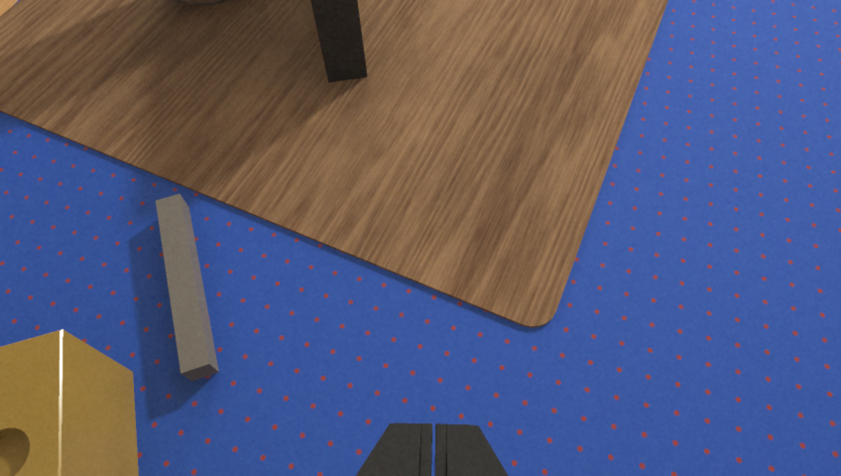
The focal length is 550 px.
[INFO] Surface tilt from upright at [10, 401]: 90°
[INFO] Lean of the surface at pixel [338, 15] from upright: 0°
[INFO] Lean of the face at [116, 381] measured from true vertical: 0°
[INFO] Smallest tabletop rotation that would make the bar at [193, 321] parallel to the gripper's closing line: 68°
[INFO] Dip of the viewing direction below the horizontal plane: 60°
